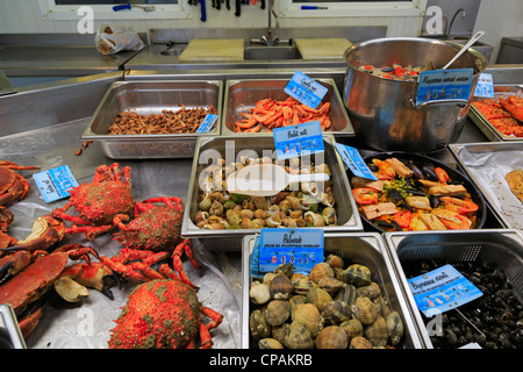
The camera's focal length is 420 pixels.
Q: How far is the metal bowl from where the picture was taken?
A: 96.0 centimetres.
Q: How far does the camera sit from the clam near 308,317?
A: 65.2 centimetres.
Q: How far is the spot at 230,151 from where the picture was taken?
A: 107.0 centimetres.
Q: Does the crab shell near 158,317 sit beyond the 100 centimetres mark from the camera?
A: No.
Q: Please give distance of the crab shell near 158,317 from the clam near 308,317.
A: 24.3 centimetres.
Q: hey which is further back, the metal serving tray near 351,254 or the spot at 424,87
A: The spot at 424,87.
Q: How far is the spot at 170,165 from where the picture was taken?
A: 114.1 centimetres.
